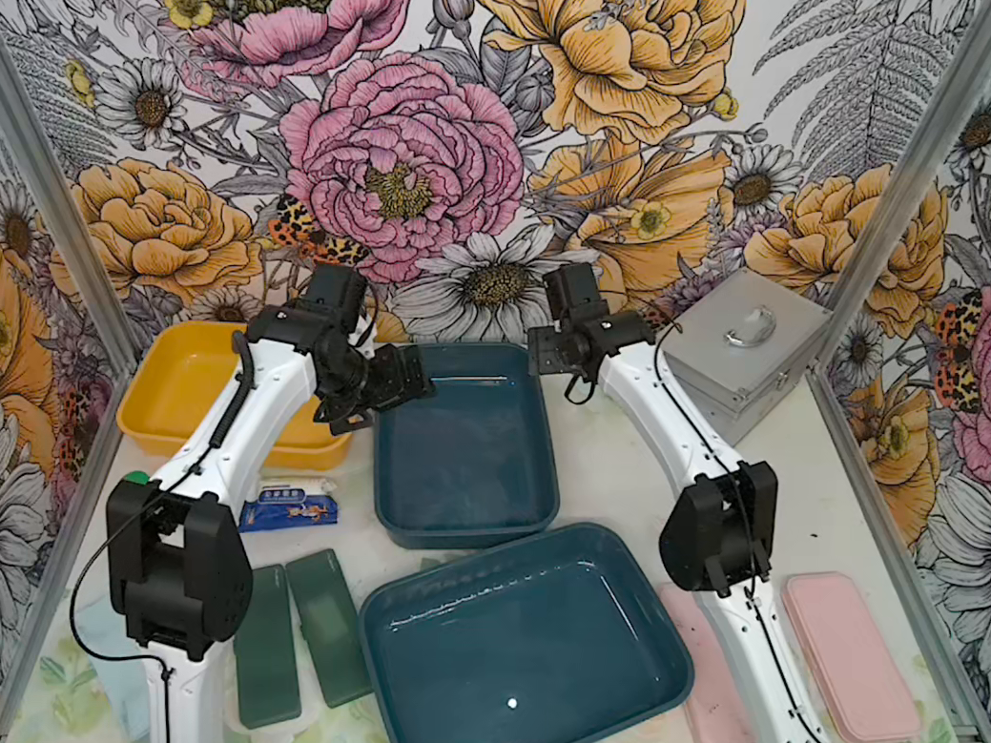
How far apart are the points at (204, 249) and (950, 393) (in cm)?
107.6
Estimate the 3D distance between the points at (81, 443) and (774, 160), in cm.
111.1
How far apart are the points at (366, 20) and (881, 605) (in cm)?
99.4
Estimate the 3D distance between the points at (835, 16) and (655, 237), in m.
0.348
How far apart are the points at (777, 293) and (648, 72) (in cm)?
40.3
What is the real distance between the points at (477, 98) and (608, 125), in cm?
18.1
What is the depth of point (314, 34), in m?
0.882
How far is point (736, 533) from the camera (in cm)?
71.0
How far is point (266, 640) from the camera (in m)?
0.905
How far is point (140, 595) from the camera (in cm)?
55.7
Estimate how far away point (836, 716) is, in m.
0.836
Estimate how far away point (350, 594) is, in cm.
93.5
